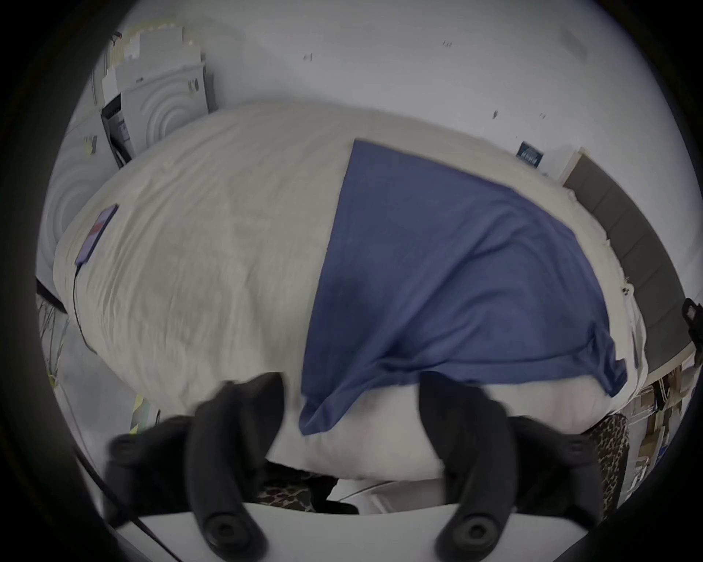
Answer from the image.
Estimate depth: the spot at column 264, row 351.
Options: 16.2 centimeters | 30.0 centimeters
16.2 centimeters
Using depth, how far is the spot at column 196, row 362 from the spot at column 235, row 240?
Options: 8.6 centimeters | 14.6 centimeters | 5.1 centimeters | 3.0 centimeters
14.6 centimeters
Check whether the distance from the camera to the spot at column 354, row 296 exceeds 40 centimeters.
Options: No | Yes
No
